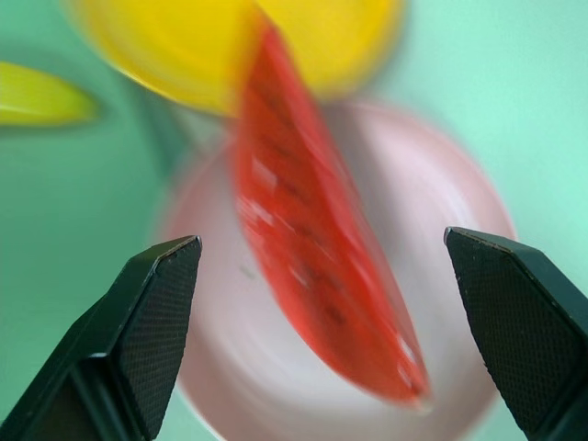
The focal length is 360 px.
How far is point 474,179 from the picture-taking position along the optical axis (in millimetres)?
206

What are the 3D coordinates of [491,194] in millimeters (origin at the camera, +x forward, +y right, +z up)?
(204, 115, 14)

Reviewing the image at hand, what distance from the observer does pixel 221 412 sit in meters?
0.161

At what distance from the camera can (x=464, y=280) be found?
9.4 centimetres

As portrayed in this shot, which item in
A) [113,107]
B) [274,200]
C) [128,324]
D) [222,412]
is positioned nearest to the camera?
[128,324]

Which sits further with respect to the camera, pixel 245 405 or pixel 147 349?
pixel 245 405

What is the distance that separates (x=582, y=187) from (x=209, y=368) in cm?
24.6

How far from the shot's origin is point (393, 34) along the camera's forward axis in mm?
232

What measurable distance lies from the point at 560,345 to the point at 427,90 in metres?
0.198

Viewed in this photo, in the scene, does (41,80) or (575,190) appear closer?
(41,80)

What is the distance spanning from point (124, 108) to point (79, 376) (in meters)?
0.176

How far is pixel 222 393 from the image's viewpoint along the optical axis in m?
0.166

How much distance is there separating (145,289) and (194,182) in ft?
0.362

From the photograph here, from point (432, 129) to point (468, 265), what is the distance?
5.26 inches

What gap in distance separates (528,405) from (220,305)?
0.140 meters

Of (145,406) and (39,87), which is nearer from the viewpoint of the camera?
(145,406)

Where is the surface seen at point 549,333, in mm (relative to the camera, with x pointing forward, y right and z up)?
(63, 46, -20)

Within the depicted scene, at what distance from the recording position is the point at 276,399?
175 millimetres

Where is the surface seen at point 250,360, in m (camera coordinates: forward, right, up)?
(0.181, -0.019, -0.071)

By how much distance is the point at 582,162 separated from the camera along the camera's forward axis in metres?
0.230

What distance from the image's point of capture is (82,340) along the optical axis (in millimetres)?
59

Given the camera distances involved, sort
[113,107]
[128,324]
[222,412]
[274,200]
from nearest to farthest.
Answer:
[128,324] < [274,200] < [222,412] < [113,107]

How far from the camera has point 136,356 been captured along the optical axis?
63 millimetres
